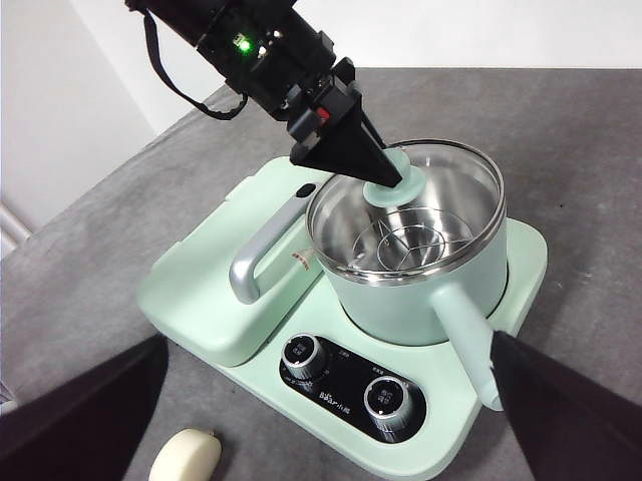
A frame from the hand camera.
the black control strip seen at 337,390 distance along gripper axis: 18.6 centimetres
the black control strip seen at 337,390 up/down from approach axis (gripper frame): 16.9 centimetres down
